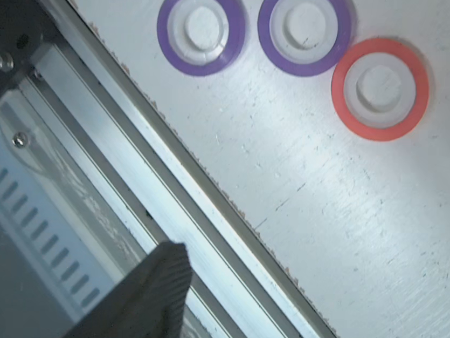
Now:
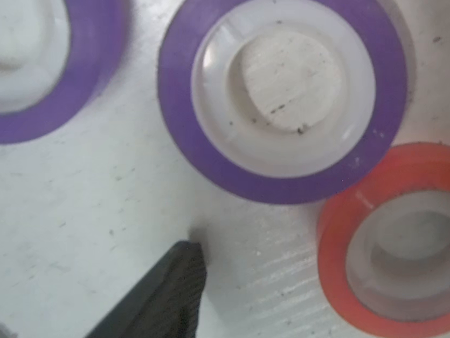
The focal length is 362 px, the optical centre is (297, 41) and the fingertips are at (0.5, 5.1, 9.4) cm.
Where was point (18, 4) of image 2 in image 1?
[212, 24]
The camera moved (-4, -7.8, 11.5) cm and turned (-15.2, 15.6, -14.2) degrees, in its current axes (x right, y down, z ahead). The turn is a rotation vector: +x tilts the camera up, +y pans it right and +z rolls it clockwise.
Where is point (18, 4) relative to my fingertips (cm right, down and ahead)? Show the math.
Same point in image 1: (212, 24)
Lens distortion: small
With the camera's turn undone = (212, 24) rotated by (15.2, -15.6, 14.2) degrees = (111, -122)
Disparity in y = -122 − 4 = -126 px
Pixels from centre = -122 − 41 = -163 px
Depth = (focal length × move down − pixels from centre × move ahead) / disparity = (362 × (-7.8) − (-163) × 11.5) / (-126) = (-2823.6 − (-1874.5)) / (-126) = -949.1 / (-126) = 7.5 cm
Right of the camera = (x − centre x) × depth / focal length = (18 − 297) × 7.5 / 362 = -5.8 cm
Down from the camera = (y − centre y) × depth / focal length = (4 − 41) × 7.5 / 362 = -0.8 cm
From the fingertips = (right, down, depth) − fingertips = (-5.8, -0.8, 7.5) − (0.5, 5.1, 9.4) = (-6.3, -5.9, -1.9) cm
Between the fingers? no
